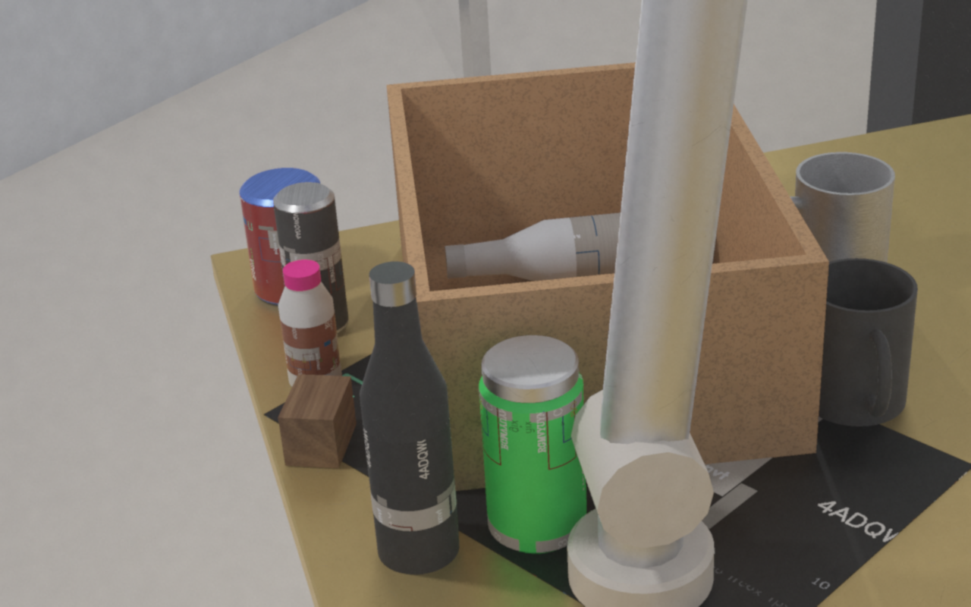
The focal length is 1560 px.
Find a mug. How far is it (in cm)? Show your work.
Location: (866, 341)
Edges: (863, 425), (874, 260)
Size in the image = √((874 - 863)² + (425 - 260)²) = 165 px
Actual size ≈ 13.3 cm
Distance from the camera = focal length · actual size / size in the image = 1560 · 13.3 / 165 = 125.7 cm
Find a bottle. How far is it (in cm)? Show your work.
Location: (407, 433)
Edges: (362, 422), (448, 413)
Size in the image = √((448 - 362)² + (422 - 413)²) = 86 px
Actual size ≈ 5.9 cm
Distance from the camera = focal length · actual size / size in the image = 1560 · 5.9 / 86 = 107.0 cm
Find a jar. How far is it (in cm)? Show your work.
Location: (532, 442)
Edges: (529, 335), (536, 552)
Size in the image = √((536 - 529)² + (552 - 335)²) = 217 px
Actual size ≈ 15.6 cm
Distance from the camera = focal length · actual size / size in the image = 1560 · 15.6 / 217 = 112.1 cm
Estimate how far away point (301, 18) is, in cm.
450.9
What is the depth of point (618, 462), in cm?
99.4
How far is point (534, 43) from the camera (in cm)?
436.0
